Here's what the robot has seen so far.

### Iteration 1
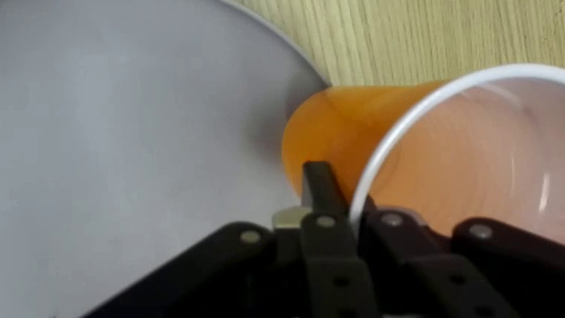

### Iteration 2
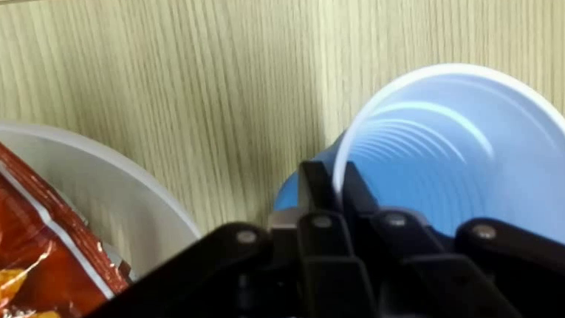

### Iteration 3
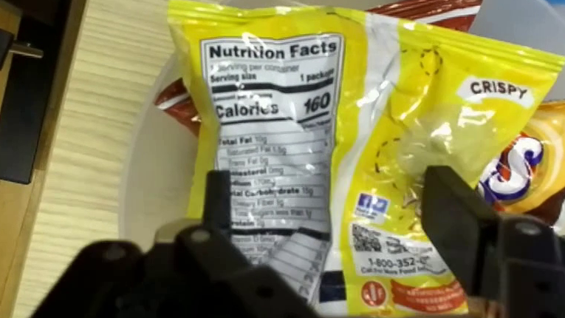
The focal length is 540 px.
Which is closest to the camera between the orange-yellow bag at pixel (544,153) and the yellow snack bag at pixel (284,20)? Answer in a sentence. In the comparison between the orange-yellow bag at pixel (544,153) and the yellow snack bag at pixel (284,20), the closer to the camera is the yellow snack bag.
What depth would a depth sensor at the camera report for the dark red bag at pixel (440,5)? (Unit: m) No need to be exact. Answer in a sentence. The dark red bag at pixel (440,5) is at a depth of 0.18 m.
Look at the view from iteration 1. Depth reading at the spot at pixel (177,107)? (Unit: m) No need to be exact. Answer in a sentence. Along the camera's viewing axis, the spot at pixel (177,107) is 0.25 m out.
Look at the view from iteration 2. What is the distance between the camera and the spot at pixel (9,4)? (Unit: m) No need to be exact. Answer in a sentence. The z-distance from the camera to the spot at pixel (9,4) is 0.25 m.
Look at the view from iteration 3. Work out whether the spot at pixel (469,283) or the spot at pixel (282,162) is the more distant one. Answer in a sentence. From the camera's viewpoint, the farther of the spot at pixel (469,283) and the spot at pixel (282,162) is the spot at pixel (282,162).
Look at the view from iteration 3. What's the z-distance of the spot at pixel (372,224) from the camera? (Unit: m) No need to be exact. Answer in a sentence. Looking through the camera, the spot at pixel (372,224) is about 0.18 m away.
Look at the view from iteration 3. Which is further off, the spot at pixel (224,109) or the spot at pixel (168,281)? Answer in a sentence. Comparing the spot at pixel (224,109) with the spot at pixel (168,281), the object at greater depth is the spot at pixel (224,109).
